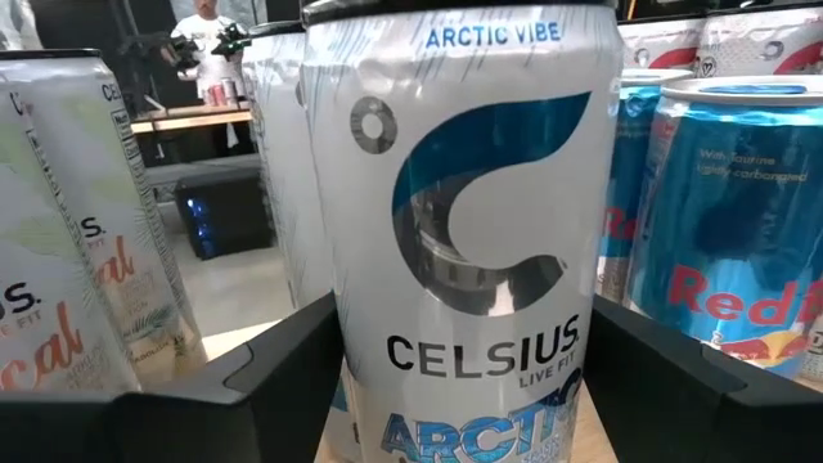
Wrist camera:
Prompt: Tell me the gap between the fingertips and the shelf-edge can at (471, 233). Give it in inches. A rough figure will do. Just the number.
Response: 2

